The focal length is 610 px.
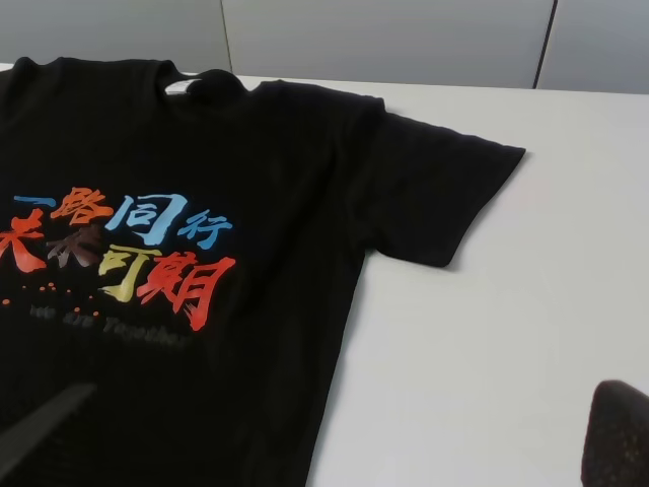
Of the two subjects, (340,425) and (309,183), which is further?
(309,183)

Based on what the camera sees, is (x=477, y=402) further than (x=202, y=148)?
No

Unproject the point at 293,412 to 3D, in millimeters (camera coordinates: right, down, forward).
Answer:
(-18, 105, 396)

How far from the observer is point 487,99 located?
608mm

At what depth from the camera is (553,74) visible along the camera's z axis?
2.274 ft

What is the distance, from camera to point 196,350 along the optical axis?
1.425 feet

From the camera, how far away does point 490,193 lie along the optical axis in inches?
20.59

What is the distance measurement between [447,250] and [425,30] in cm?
32.1

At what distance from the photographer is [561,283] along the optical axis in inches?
17.93

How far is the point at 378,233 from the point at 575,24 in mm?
348

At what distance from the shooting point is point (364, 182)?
540 millimetres

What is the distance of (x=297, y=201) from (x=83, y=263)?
7.15 inches

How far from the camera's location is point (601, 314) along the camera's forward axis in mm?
436

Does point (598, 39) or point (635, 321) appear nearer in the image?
point (635, 321)

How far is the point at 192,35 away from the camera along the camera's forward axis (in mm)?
753

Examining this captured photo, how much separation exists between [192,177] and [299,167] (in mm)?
99

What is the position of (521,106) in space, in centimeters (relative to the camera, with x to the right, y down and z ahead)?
(19.4, -14.0, 59.7)

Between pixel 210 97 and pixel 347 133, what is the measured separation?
0.519ft

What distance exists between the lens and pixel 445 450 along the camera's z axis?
377 millimetres

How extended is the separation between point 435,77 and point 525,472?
49.2cm

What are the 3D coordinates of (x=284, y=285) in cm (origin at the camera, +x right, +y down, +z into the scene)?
(-2.9, 2.7, 46.8)
